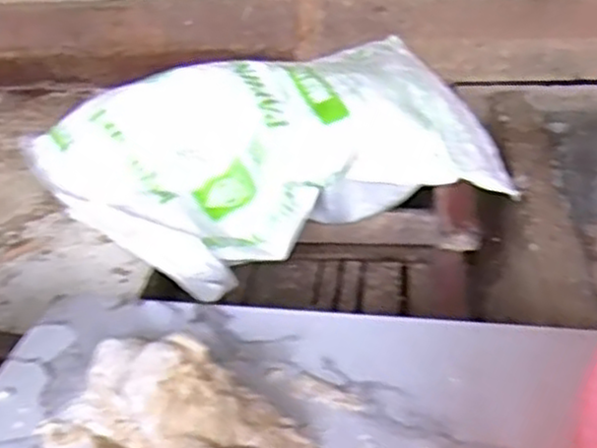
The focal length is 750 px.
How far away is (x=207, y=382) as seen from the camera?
516 millimetres

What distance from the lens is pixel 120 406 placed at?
531mm

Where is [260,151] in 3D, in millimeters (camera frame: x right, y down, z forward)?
(-54, -105, 1075)

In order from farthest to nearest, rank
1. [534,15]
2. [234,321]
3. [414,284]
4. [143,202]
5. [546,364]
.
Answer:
1. [534,15]
2. [414,284]
3. [143,202]
4. [234,321]
5. [546,364]

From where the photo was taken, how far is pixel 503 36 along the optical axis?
1587 mm

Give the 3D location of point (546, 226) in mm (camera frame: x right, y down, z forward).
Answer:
(377, 4, 1134)

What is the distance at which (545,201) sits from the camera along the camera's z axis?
1.17 metres

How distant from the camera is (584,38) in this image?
156.6cm

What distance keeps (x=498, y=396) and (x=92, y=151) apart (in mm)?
774

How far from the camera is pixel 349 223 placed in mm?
1173

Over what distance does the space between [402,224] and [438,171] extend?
5.05 inches

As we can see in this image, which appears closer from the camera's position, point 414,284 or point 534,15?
point 414,284

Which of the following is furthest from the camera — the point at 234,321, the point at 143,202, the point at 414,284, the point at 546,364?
the point at 414,284

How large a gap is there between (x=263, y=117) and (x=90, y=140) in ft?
0.90

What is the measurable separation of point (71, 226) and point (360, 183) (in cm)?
46.4

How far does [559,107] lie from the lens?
1.58 metres

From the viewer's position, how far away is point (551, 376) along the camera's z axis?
555 mm

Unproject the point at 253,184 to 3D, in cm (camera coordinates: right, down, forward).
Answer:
(-6.5, -5.7, 108.4)

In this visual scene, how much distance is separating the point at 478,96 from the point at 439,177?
1.928 ft

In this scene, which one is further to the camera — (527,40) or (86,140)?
(527,40)

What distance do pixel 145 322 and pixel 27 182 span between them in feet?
2.33

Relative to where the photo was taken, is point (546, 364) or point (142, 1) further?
point (142, 1)

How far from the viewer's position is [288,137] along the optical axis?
1.07m
